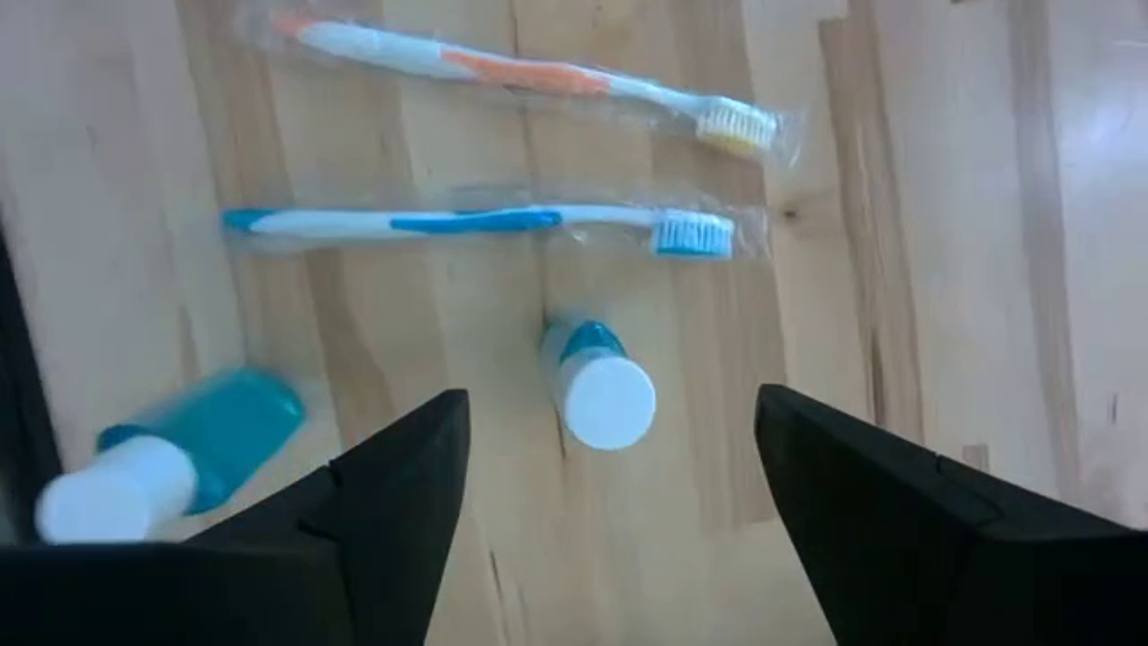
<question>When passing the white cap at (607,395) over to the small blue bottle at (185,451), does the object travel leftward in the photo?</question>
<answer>Yes</answer>
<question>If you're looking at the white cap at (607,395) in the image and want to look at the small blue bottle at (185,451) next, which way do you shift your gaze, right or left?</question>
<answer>Left</answer>
